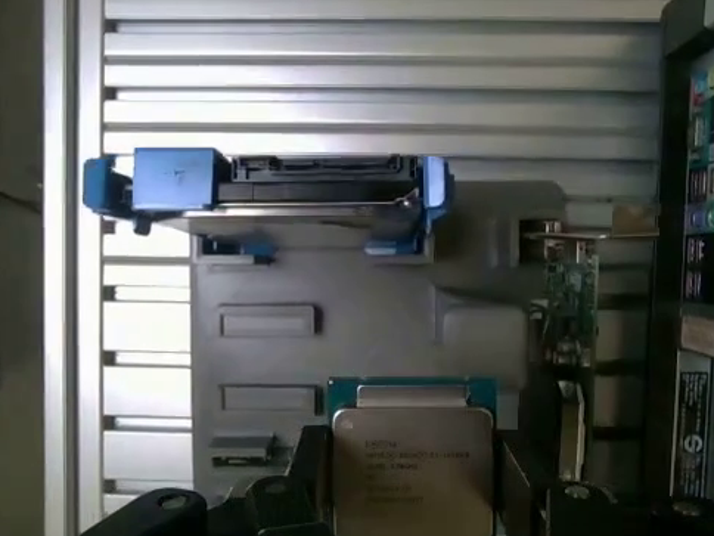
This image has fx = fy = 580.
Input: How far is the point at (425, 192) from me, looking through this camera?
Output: The camera is 7.1 inches from the point at (425, 192).
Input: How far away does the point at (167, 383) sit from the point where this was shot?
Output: Estimated at 13.8 inches.
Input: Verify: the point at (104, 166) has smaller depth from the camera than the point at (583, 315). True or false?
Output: true
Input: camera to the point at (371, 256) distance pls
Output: Approximately 13.3 inches.
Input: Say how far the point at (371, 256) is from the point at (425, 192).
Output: Roughly 6.3 inches.
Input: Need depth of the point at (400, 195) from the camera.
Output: Approximately 7.4 inches.
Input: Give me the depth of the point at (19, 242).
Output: Around 46.6 inches.
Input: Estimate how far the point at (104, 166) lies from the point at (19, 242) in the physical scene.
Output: approx 46.1 inches
